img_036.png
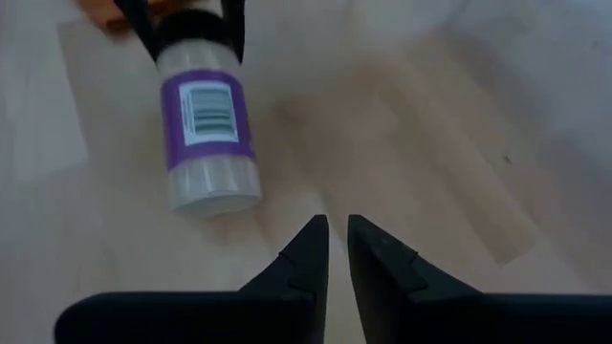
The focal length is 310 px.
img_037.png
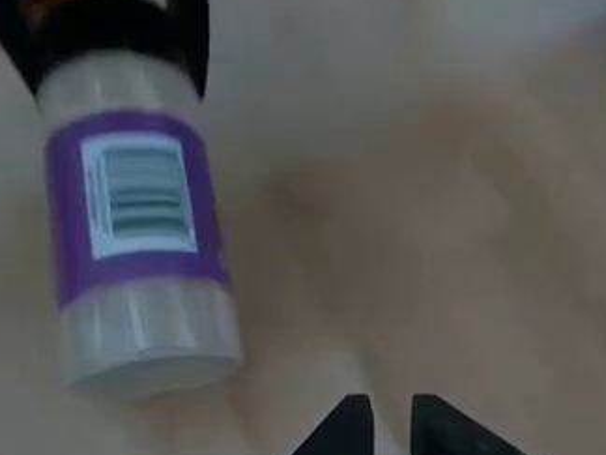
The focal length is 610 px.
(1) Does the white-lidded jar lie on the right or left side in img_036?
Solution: left
